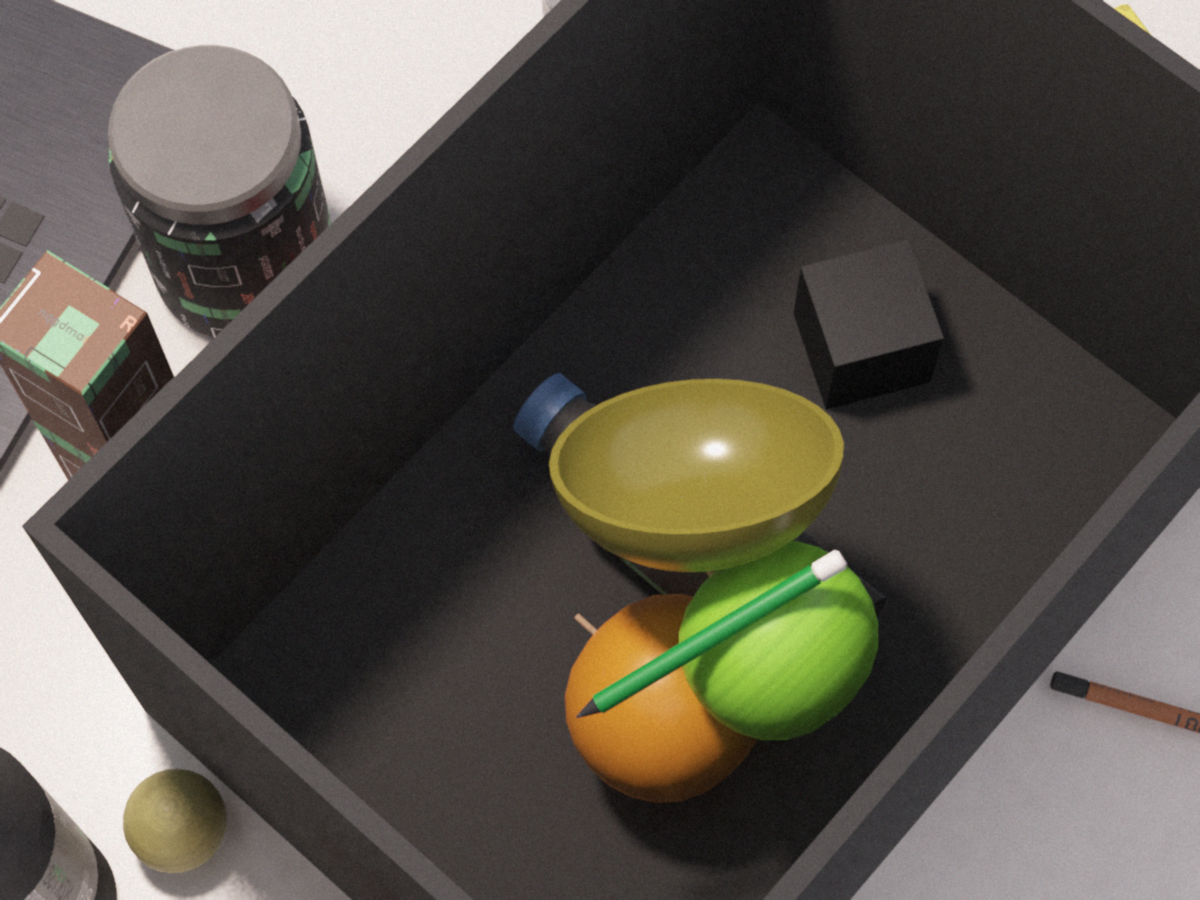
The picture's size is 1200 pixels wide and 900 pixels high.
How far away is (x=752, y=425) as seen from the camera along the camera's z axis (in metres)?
0.901

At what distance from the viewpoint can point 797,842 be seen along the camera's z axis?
962 mm

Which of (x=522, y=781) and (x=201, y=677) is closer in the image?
(x=201, y=677)

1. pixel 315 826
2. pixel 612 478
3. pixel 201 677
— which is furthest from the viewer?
pixel 612 478

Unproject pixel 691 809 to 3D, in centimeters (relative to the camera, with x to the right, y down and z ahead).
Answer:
(3.6, 14.1, 96.7)

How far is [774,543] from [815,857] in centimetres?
12.9

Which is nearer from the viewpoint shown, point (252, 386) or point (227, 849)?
point (252, 386)

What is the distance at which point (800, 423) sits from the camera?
0.887 meters

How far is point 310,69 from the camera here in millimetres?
1093

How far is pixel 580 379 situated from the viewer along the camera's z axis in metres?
1.034

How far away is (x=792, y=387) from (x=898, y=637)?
11.6 centimetres

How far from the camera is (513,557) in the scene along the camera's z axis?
1005 mm

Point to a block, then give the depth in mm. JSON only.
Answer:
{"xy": [867, 324], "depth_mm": 993}

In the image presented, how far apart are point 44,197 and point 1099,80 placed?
1.490 feet

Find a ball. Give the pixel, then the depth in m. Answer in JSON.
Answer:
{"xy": [174, 820], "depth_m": 0.930}

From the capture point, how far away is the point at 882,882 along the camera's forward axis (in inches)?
37.76

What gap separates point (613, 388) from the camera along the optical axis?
1.033 meters

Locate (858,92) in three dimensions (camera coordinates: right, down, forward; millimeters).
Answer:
(106, -147, 1010)

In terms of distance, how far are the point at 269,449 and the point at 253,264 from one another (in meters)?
0.116
